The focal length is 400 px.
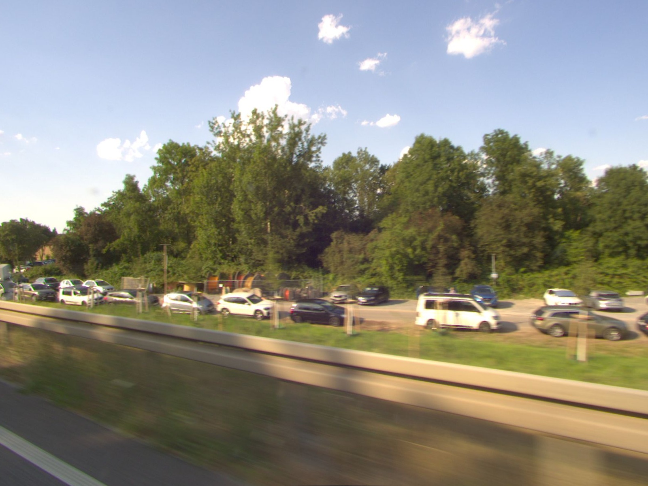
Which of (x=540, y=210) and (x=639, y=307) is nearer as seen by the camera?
(x=639, y=307)

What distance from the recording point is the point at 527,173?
42.3 metres

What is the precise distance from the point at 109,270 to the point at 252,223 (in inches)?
760

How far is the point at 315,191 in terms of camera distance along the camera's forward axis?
5446cm

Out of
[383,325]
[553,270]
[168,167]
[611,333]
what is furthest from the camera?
[168,167]

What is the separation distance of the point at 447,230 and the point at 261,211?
65.1ft

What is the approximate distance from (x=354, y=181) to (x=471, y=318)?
131 feet

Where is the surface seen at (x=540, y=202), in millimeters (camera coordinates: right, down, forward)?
(24458, -4433, 44132)

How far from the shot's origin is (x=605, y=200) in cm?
4095

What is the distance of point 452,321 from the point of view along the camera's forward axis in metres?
23.0

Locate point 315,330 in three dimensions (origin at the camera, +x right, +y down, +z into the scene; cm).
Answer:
(-44, 457, 2151)

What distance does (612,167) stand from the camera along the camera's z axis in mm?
42417

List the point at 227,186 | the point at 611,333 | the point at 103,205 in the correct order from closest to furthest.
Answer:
the point at 611,333, the point at 227,186, the point at 103,205

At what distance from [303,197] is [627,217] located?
34445mm

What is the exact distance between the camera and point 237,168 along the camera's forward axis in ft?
158

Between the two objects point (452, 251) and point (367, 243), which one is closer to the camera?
point (452, 251)

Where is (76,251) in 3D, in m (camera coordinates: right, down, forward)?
(-30.79, 1.03, 50.74)

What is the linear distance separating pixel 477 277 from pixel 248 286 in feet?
72.4

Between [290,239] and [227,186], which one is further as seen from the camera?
[227,186]

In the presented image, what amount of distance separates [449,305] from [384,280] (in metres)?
16.5

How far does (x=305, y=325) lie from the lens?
2290 cm

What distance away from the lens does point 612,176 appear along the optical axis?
1648 inches

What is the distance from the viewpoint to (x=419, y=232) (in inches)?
1572
